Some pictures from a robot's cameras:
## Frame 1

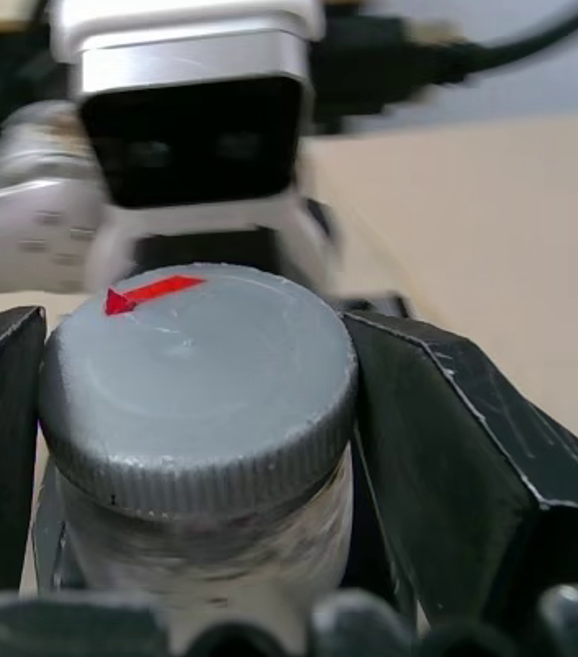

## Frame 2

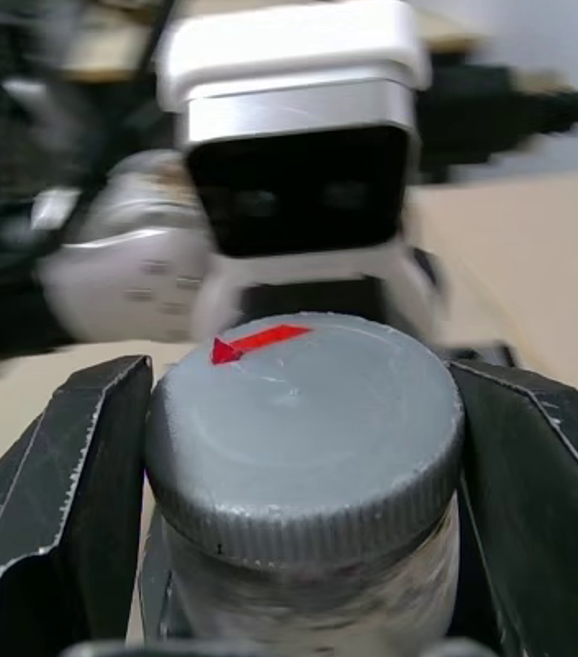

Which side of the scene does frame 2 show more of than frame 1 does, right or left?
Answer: left
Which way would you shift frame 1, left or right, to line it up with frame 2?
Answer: right
